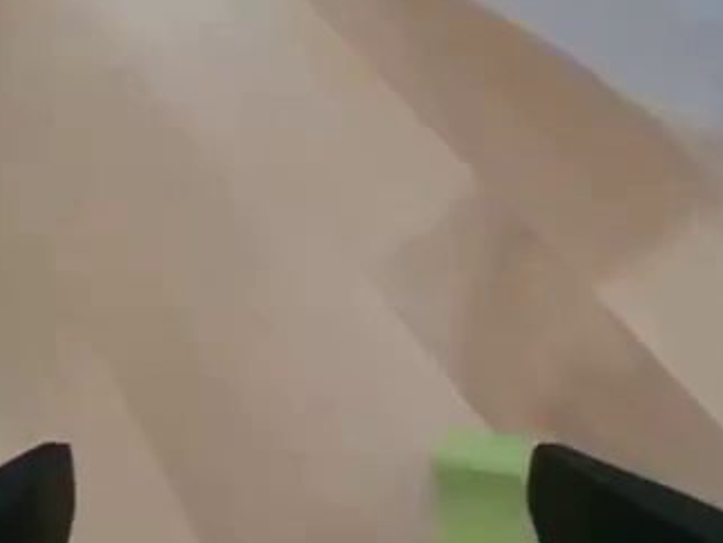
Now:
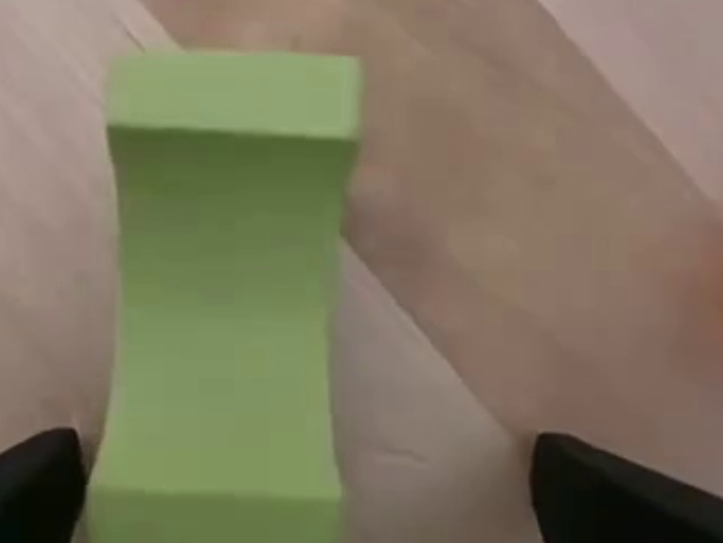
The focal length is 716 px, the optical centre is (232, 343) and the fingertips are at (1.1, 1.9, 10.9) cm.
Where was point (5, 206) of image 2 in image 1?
[390, 507]
